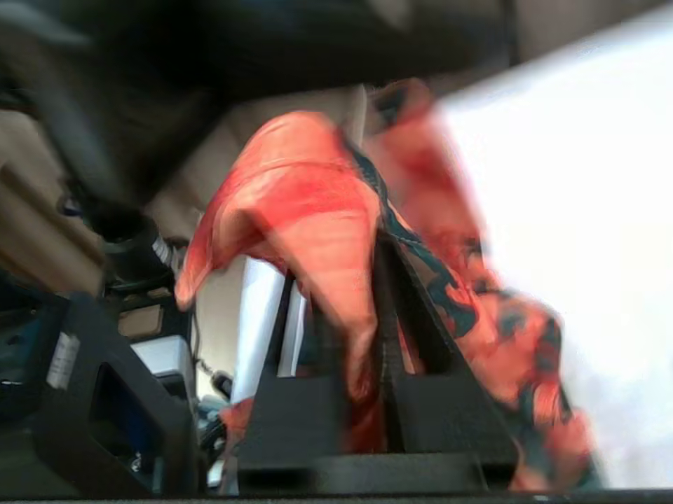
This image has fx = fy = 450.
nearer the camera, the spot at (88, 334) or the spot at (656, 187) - the spot at (88, 334)
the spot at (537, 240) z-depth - 51.4 centimeters
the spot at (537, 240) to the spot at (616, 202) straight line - 9.5 centimeters
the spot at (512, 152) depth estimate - 62.0 centimeters
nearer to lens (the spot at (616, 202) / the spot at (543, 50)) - the spot at (616, 202)
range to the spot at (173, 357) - 56.8 centimeters
